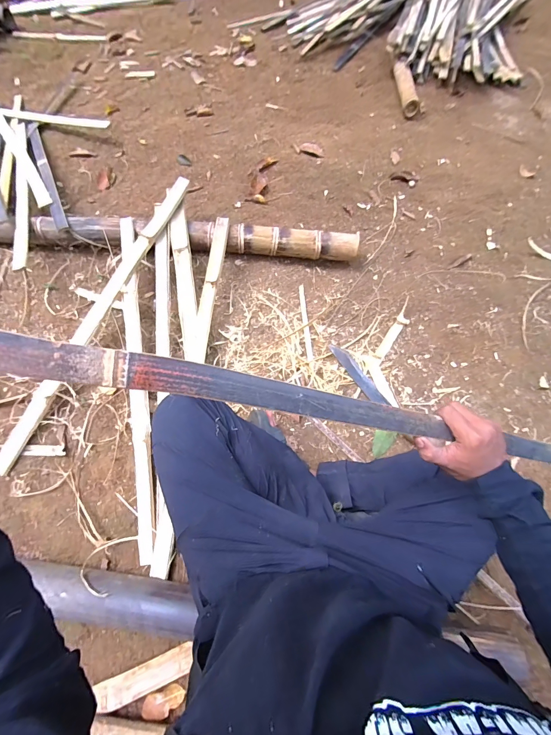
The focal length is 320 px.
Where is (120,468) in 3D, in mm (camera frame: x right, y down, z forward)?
(-374, 243, 780)

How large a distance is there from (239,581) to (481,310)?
924mm

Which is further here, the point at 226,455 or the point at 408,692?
the point at 226,455

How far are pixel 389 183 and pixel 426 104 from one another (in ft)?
1.968

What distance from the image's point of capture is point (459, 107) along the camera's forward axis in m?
1.388

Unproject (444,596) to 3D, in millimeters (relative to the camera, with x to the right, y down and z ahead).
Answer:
(266, 360, 508)

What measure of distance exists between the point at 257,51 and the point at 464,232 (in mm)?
1472

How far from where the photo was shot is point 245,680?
0.216 m

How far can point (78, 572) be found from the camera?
0.650 meters

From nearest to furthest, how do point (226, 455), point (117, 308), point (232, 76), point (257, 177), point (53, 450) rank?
point (226, 455) → point (53, 450) → point (117, 308) → point (257, 177) → point (232, 76)

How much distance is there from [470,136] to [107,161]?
143.8 cm

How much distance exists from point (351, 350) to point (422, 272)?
14.01 inches

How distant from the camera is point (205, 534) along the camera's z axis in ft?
1.660

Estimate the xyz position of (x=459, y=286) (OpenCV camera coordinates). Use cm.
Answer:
(55.1, -24.2, 96.8)

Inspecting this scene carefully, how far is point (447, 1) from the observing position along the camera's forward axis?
5.559ft

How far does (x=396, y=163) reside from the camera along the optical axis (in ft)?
3.980

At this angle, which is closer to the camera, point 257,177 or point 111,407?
point 111,407

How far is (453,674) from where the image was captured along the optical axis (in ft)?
0.725

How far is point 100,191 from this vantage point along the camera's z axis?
3.703ft

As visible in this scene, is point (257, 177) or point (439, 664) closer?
point (439, 664)

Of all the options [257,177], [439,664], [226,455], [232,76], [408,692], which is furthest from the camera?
[232,76]

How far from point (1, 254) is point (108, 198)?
1.255 ft

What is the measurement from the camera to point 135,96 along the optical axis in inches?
56.31
